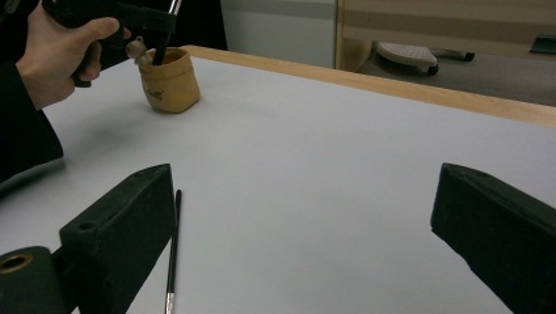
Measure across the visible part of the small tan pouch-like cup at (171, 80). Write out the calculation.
Physical size: about 7.7 cm
Edges: (143, 89), (193, 74)
Size in pixels = sqrt((193 - 143)^2 + (89 - 74)^2) = 52 px
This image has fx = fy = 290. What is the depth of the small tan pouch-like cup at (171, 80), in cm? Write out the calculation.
Depth = focal length * physical size / size in pixels = 290 * 7.7 / 52 = 42.9 cm
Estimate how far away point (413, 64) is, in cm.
174.0
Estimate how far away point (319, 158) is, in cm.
32.8
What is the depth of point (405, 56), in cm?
173.6
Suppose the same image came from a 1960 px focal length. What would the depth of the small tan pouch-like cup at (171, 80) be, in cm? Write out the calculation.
Depth = focal length * physical size / size in pixels = 1960 * 7.7 / 52 = 290.2 cm
